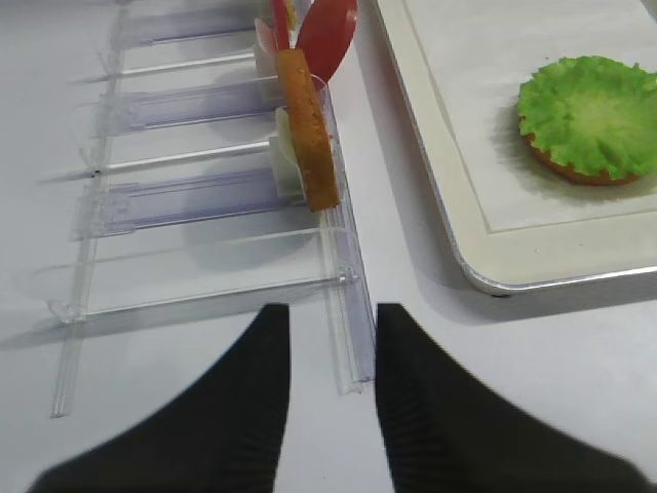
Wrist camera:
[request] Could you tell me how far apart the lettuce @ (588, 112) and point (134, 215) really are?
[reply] 36.2 centimeters
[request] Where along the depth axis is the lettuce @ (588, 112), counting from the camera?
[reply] 39.2 centimeters
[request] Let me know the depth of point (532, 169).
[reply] 39.6 centimeters
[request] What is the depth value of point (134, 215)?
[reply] 39.7 centimeters
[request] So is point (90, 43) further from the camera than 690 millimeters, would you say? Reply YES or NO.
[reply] NO
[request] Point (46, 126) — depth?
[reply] 45.7 centimeters
